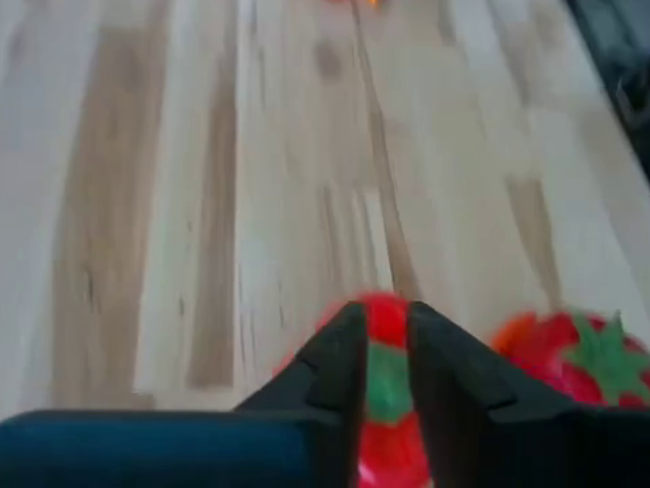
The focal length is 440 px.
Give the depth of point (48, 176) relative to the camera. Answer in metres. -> 0.237 metres.
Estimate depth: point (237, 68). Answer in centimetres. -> 29.6 centimetres.
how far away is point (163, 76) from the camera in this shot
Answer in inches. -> 11.1 inches.
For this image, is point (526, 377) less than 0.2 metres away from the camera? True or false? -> True.
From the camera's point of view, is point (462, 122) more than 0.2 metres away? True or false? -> True.
